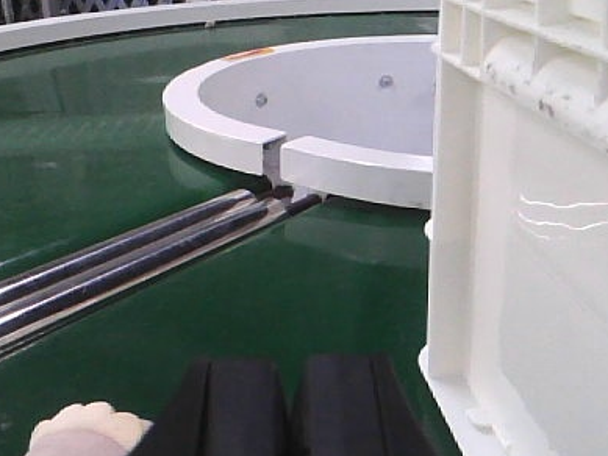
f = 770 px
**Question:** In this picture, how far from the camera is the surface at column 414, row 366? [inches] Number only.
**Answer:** 16.8

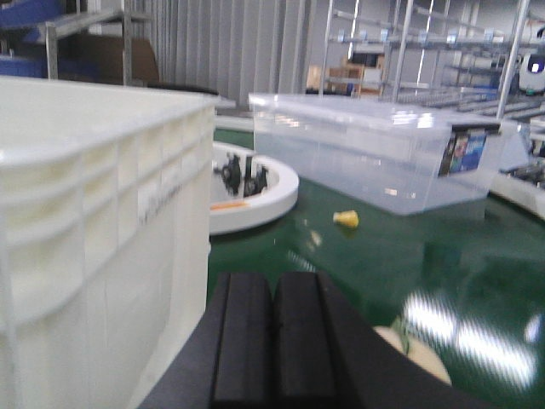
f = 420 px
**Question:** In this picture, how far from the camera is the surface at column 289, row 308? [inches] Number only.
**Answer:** 3.9

